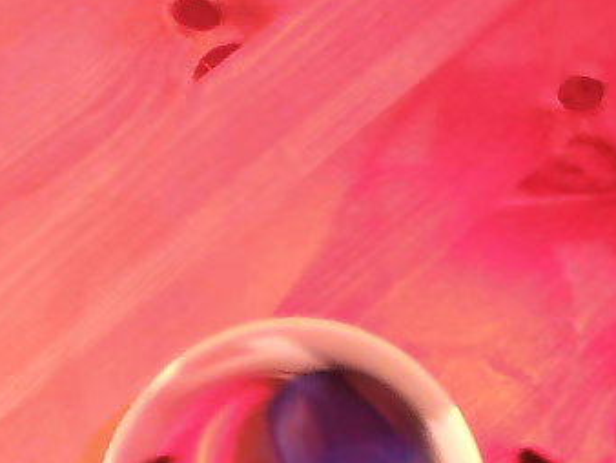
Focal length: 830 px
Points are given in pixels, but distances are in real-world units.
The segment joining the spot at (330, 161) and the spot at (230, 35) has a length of 5.4cm.
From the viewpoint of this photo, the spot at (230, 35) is 28.0cm away.
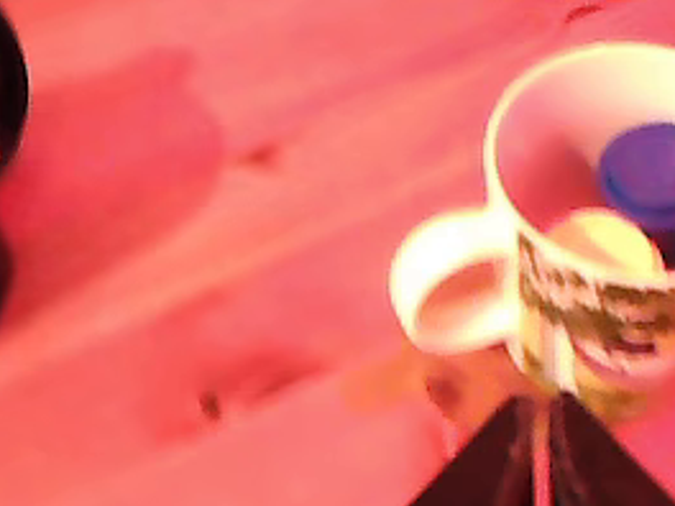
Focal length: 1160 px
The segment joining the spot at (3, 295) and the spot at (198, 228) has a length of 6.2cm.
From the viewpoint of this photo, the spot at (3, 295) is 38.1cm away.
